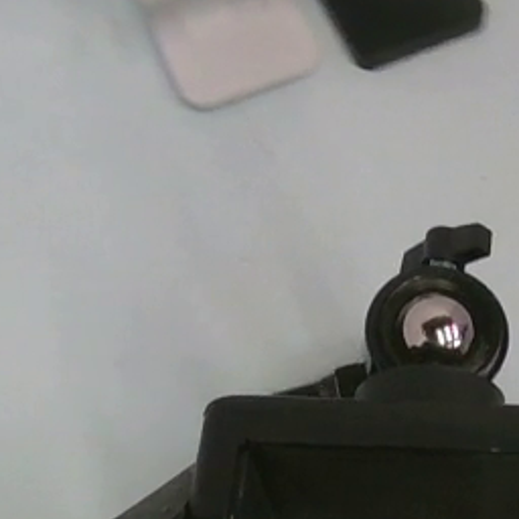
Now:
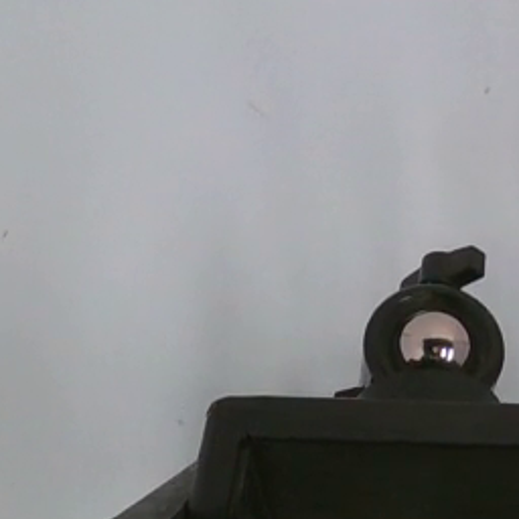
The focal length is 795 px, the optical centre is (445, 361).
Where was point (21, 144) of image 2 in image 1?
out of view
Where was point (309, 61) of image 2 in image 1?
out of view
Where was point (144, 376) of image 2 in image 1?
out of view
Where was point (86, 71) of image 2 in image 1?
out of view
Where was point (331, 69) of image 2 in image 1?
out of view
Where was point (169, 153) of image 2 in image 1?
out of view
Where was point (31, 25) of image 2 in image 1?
out of view
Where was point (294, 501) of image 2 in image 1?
on the gripper
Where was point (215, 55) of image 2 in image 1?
out of view
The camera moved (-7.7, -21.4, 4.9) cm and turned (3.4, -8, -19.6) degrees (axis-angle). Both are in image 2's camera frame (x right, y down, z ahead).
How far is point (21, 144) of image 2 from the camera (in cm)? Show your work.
In image 1: out of view, so can't triangulate
Estimated depth ≈ 37.6 cm
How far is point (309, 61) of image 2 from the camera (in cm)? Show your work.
In image 1: out of view, so can't triangulate
Estimated depth ≈ 40.4 cm
